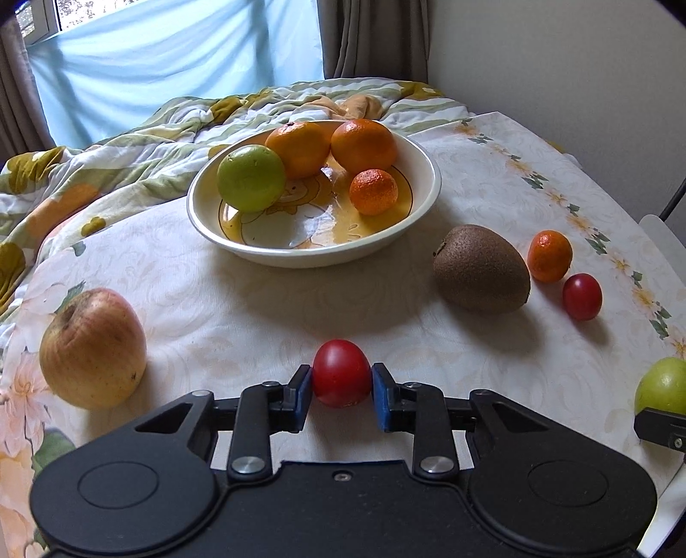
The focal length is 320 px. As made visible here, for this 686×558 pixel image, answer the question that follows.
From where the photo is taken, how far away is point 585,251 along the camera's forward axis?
220 mm

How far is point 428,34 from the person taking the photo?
3.144 ft

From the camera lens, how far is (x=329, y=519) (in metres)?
0.05

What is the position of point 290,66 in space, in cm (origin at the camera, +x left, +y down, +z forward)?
(24.0, -106.4, 116.3)

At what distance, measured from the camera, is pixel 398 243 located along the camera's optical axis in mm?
226

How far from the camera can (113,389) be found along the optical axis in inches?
5.27

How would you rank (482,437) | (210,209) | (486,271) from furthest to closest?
(210,209) > (486,271) > (482,437)

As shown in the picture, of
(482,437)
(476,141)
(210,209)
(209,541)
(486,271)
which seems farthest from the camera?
(476,141)

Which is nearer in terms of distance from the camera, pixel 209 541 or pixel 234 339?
pixel 209 541

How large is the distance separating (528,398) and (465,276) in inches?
3.12

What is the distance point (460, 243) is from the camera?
0.570ft

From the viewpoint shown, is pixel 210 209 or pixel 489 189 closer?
pixel 210 209

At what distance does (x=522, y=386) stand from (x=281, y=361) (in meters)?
0.14

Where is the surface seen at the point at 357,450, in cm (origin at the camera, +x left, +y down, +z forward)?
(-0.7, 7.3, 14.4)

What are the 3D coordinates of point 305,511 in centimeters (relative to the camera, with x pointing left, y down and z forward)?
(0.7, 3.8, 4.8)

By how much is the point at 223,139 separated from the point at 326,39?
0.74 m

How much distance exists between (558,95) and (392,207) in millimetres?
842

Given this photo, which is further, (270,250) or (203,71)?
(203,71)

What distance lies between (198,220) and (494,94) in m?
1.09

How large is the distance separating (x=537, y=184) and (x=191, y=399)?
351mm

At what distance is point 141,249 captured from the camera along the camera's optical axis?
0.785 ft

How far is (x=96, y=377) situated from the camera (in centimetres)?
12.4

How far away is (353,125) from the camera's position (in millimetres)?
244
